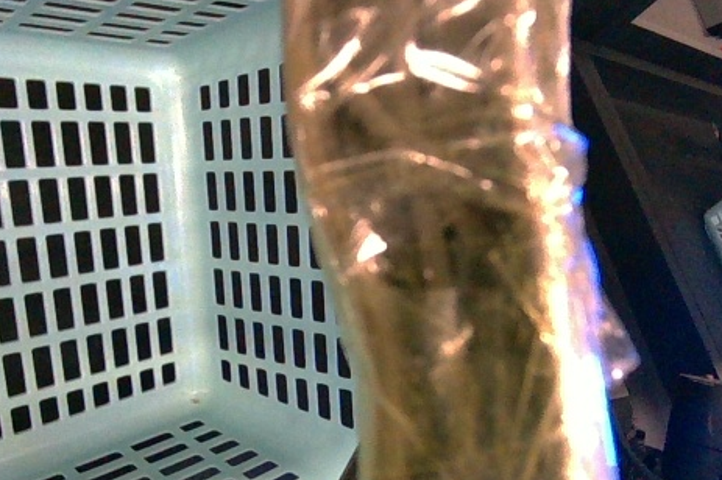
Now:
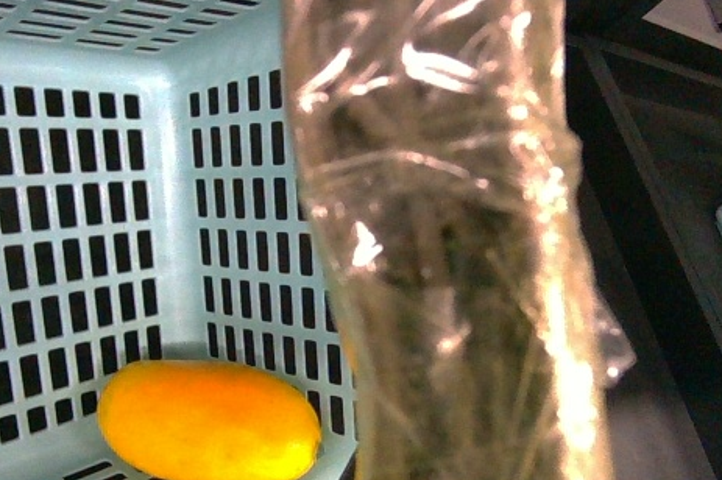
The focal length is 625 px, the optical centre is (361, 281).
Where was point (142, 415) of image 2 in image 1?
moved
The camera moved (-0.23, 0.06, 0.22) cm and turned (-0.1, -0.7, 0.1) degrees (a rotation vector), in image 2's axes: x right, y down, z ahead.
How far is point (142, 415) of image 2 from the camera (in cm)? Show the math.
In image 1: it moved, so can't triangulate
Depth ≈ 28.8 cm
